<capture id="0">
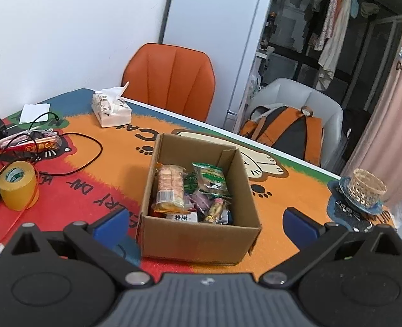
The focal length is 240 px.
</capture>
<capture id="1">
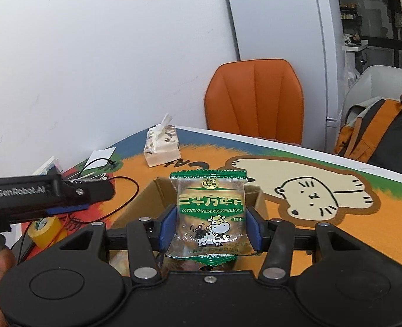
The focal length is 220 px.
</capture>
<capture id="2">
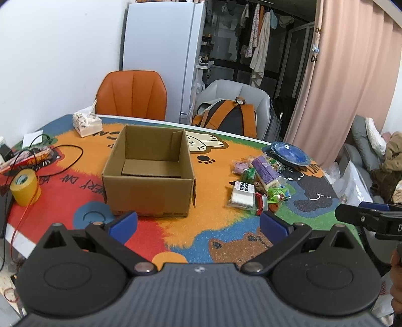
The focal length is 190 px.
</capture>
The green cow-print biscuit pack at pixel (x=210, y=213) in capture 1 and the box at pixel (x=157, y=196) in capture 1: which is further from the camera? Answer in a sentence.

The box lies farther out.

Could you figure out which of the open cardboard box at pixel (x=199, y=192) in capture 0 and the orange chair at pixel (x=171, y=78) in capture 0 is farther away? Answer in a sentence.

The orange chair is further away.

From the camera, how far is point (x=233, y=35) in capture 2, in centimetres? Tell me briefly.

Around 269.6 cm.

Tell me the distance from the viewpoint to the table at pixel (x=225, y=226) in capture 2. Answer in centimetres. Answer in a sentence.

Its depth is about 34.7 cm.

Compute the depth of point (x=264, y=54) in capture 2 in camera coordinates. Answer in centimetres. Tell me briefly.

Maybe 214.1 cm.

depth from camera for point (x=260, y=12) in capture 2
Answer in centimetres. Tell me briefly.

Somewhere near 178.4 cm.

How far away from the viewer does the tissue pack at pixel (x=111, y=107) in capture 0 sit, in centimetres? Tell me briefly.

Roughly 57.0 cm from the viewpoint.

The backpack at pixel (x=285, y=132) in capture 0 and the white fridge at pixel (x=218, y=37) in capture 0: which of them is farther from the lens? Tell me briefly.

The white fridge, I'd say.

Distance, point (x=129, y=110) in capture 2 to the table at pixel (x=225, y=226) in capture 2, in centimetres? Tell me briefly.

approx 105.9 cm

